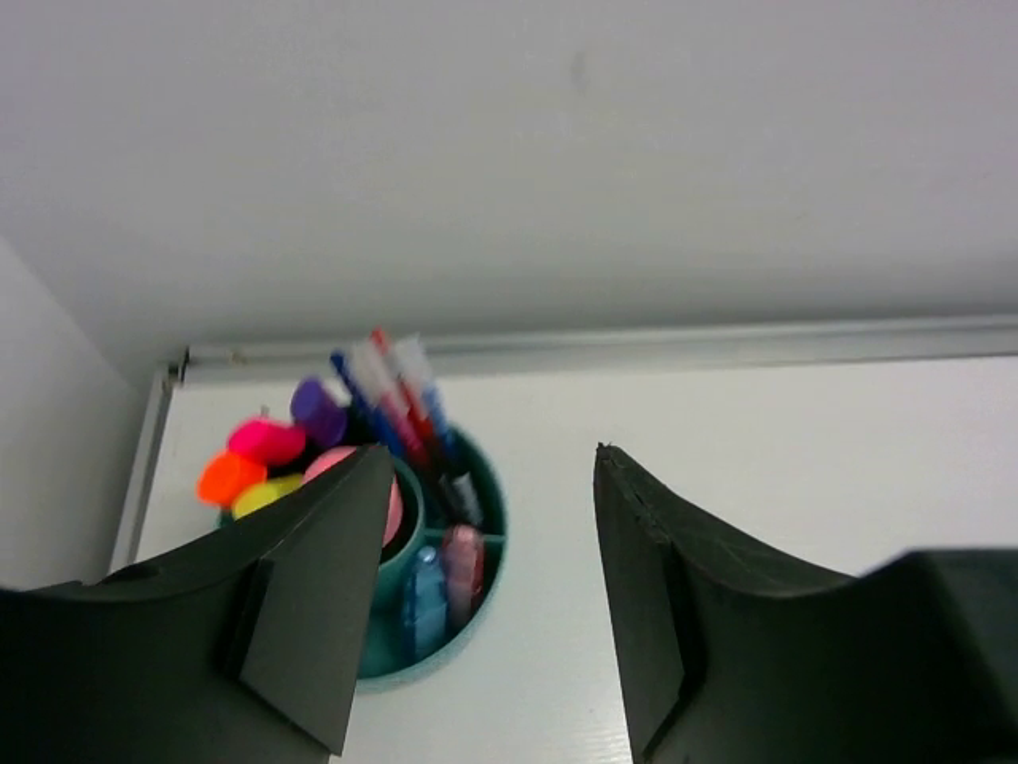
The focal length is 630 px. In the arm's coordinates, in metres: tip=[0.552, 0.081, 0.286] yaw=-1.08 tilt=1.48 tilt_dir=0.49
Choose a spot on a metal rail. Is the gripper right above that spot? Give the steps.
Metal rail: pixel (637, 346)
Going straight down, the gripper lands at: (482, 674)
Offset right in the image ≈ 0.123 m
Offset up in the image ≈ 0.256 m
Image right, in the arm's axes = (cos(yaw), sin(yaw)) = (cos(-1.08), sin(-1.08)) = (0.471, -0.882)
Image up, in the arm's axes = (-sin(yaw), cos(yaw)) = (0.882, 0.471)
Move = offset right × image right + offset up × image up = 0.123 × (0.471, -0.882) + 0.256 × (0.882, 0.471) = (0.284, 0.012) m
Target = tip + move = (0.552, 0.081) + (0.284, 0.012) = (0.836, 0.093) m
Length of the move = √(0.284² + 0.012²) = 0.284 m
Lined up (within 0.02 m)? 0.284 ≥ 0.02, so no
